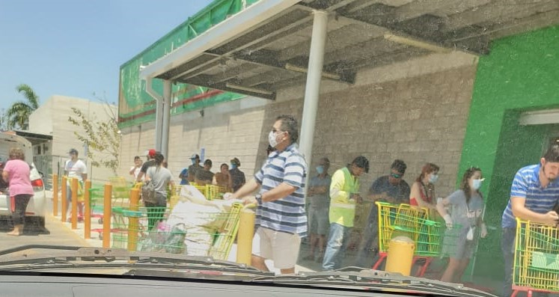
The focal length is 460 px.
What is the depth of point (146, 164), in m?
4.418
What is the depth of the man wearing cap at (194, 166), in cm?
458.6
